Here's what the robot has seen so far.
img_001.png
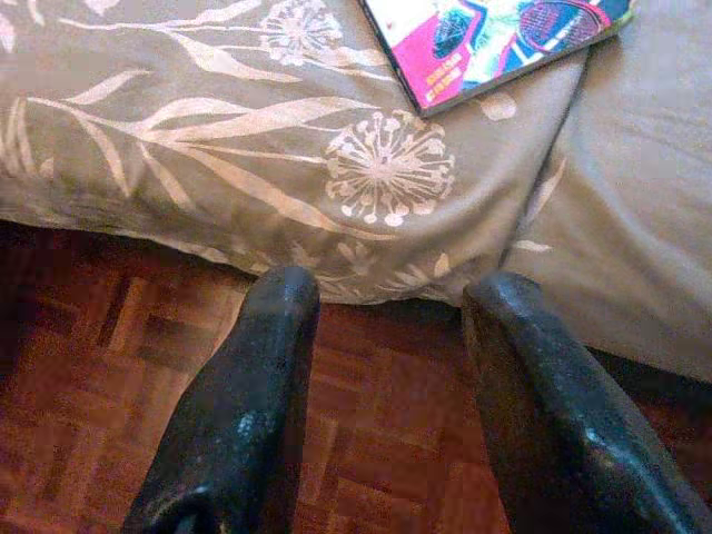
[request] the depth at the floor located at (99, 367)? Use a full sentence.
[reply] The distance from the camera to the floor located at (99, 367) is 73.7 cm.
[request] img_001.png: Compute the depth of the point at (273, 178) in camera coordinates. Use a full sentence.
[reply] Along the camera's viewing axis, the point at (273, 178) is 29.9 cm out.
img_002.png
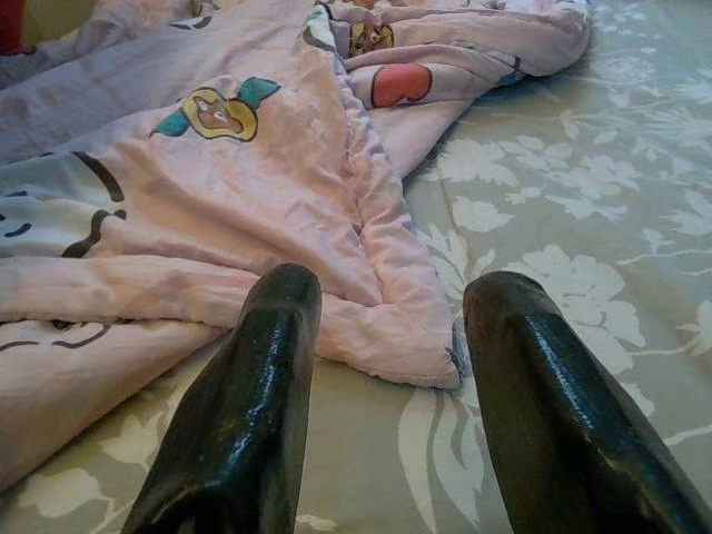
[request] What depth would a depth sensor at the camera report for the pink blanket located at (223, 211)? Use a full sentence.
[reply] The z-distance from the camera to the pink blanket located at (223, 211) is 32.1 cm.
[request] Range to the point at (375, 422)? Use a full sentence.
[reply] The scene depth at the point at (375, 422) is 25.7 cm.
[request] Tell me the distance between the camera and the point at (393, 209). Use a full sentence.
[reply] From the viewpoint of this photo, the point at (393, 209) is 35.5 cm away.
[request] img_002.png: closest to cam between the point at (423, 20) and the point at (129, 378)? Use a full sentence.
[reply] The nearer to the camera, of the point at (423, 20) and the point at (129, 378), is the point at (129, 378).
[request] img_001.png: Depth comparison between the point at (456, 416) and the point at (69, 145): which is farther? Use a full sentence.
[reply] When the point at (456, 416) and the point at (69, 145) are compared by camera distance, the farther is the point at (456, 416).
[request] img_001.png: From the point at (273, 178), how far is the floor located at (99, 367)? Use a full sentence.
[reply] From the point at (273, 178) to the floor located at (99, 367) it is 61.4 cm.
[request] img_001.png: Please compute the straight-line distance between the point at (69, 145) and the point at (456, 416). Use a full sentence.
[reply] From the point at (69, 145) to the point at (456, 416) it is 56.7 cm.
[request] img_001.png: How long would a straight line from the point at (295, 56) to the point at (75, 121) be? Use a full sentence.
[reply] Measured in 3D, the distance from the point at (295, 56) to the point at (75, 121) is 16.6 cm.
